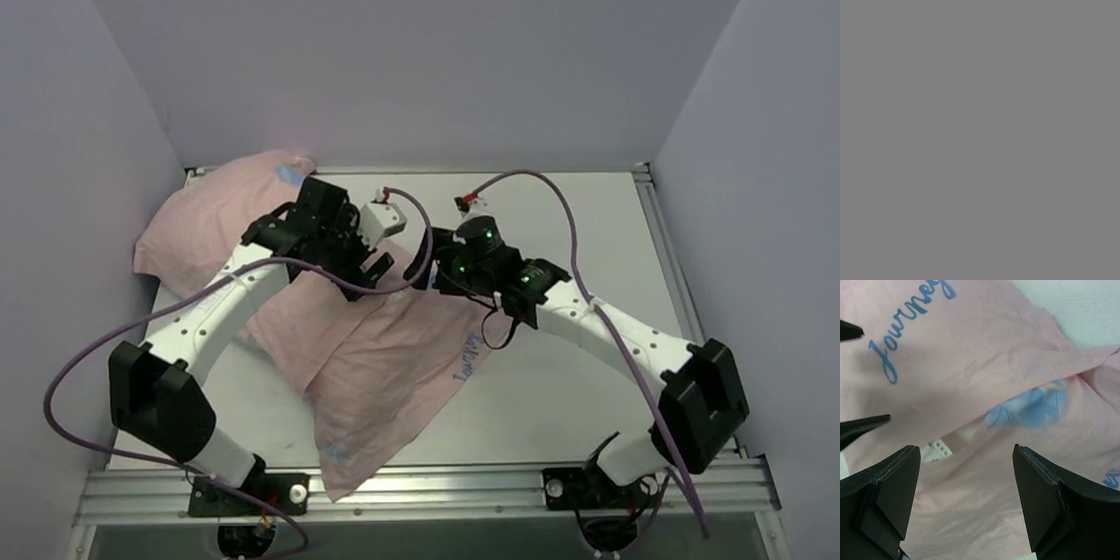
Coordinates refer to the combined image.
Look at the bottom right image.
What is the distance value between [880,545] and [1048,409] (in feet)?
0.592

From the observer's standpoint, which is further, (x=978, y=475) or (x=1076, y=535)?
(x=978, y=475)

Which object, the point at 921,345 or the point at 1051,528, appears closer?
the point at 1051,528

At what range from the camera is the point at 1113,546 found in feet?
0.178

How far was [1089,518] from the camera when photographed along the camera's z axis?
5.8 cm

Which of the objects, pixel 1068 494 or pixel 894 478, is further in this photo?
pixel 894 478

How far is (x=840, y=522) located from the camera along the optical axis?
0.184ft

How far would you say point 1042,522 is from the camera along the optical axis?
0.094m

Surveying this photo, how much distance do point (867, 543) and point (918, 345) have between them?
0.193 meters

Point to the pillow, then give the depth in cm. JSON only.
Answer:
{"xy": [967, 432], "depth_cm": 21.6}

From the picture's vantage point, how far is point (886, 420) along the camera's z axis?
0.189 metres

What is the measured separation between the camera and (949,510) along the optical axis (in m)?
0.256

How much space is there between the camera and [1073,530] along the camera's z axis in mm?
67

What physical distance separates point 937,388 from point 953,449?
61mm

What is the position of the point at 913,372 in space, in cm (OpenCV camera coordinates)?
(-6.7, -4.7, 22.5)

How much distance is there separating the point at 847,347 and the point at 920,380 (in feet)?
0.375

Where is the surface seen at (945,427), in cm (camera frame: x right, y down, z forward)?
(-3.3, 0.8, 21.8)

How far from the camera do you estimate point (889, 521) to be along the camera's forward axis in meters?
0.091
